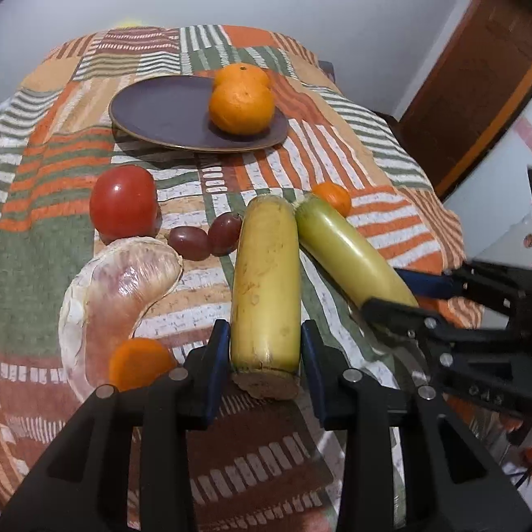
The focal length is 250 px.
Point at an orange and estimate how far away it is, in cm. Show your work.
Position in the image: (333, 192)
Opposite edges: (319, 183), (351, 208)
Span in the image = √((351 - 319)² + (208 - 183)²) = 41 px
True span ≈ 3.3 cm
Depth = focal length · true span / span in the image = 250 · 3.3 / 41 = 20.1 cm
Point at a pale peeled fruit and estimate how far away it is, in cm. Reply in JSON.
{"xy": [106, 302], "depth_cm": 10.9}
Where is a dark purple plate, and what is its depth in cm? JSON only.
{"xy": [165, 109], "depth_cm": 21.4}
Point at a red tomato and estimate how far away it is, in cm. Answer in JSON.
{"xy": [124, 209], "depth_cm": 12.5}
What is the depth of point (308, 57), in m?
0.453
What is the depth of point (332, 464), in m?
0.096
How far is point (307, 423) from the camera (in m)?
0.107
